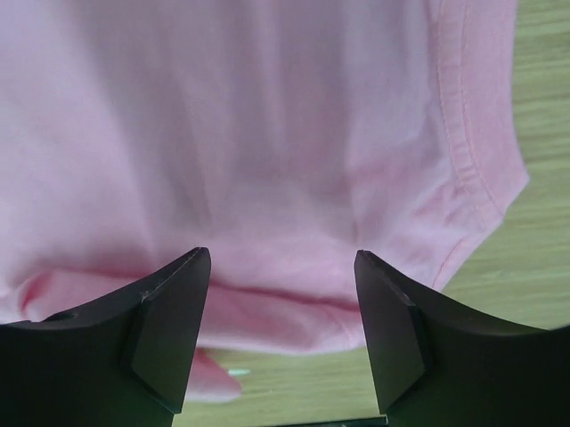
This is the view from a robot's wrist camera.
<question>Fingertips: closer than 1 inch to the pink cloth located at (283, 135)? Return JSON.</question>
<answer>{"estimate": false}</answer>
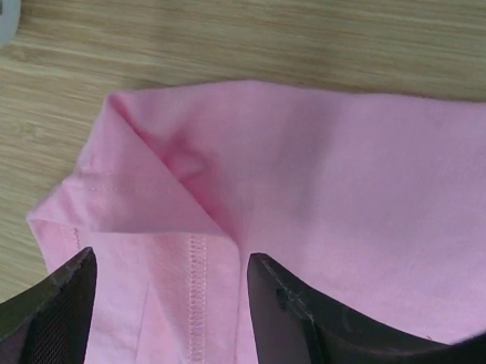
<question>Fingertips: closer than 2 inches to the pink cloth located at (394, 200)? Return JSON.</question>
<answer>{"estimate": false}</answer>
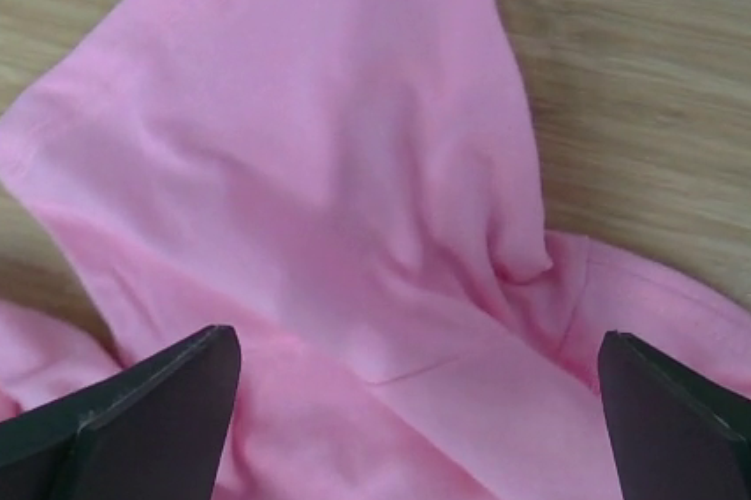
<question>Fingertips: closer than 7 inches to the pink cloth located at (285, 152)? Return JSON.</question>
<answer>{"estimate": true}</answer>
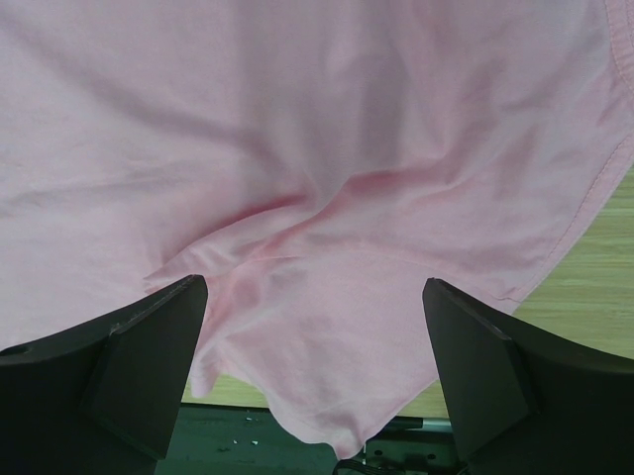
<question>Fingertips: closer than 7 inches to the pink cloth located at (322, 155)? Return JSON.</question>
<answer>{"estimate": true}</answer>
